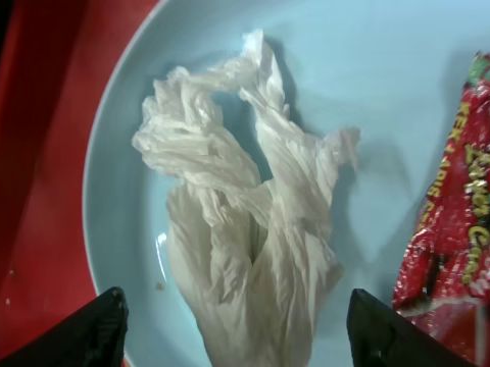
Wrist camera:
**Question:** If someone accidentally deleted half the image and the part of the red serving tray at 20,283 survived, which half went, left or right?
**Answer:** right

**Question:** If the image were rotated by four quarter turns, would the red serving tray at 20,283 sit on the left or right?
**Answer:** left

